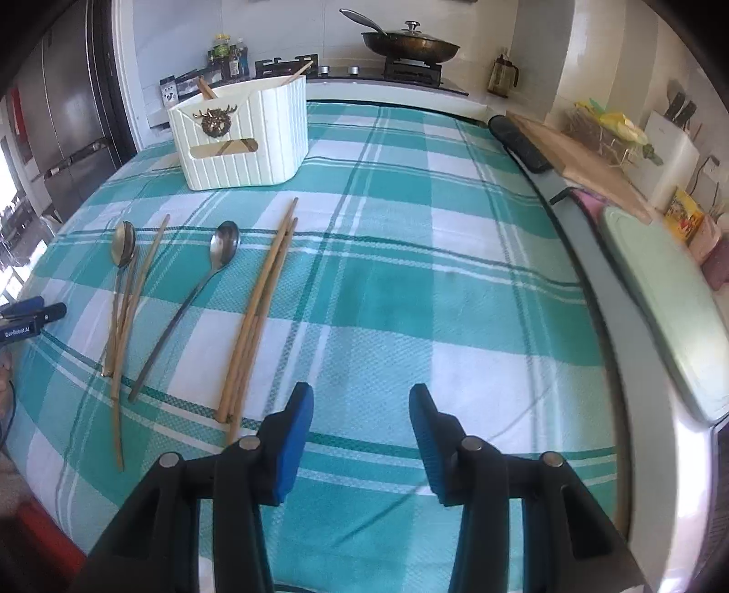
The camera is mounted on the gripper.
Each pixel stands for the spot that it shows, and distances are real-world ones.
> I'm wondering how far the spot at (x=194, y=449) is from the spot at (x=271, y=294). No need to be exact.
13 cm
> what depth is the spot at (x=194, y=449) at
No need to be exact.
14 cm
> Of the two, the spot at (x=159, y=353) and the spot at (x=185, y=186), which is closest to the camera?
the spot at (x=159, y=353)
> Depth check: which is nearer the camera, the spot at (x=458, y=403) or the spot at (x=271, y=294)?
the spot at (x=458, y=403)
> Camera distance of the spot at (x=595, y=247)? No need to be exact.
20 cm
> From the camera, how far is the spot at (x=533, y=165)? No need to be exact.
32 cm
